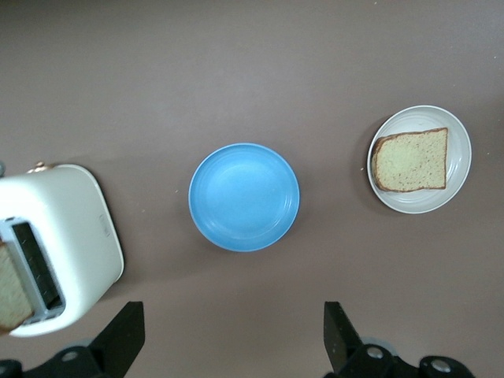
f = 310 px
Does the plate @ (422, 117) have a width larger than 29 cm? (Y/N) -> N
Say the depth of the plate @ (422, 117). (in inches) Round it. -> Around 22 in
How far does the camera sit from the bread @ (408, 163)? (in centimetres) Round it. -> Around 57 cm
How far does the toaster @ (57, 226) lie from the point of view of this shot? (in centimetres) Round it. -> Around 41 cm
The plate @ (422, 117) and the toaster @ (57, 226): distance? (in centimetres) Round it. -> Around 62 cm
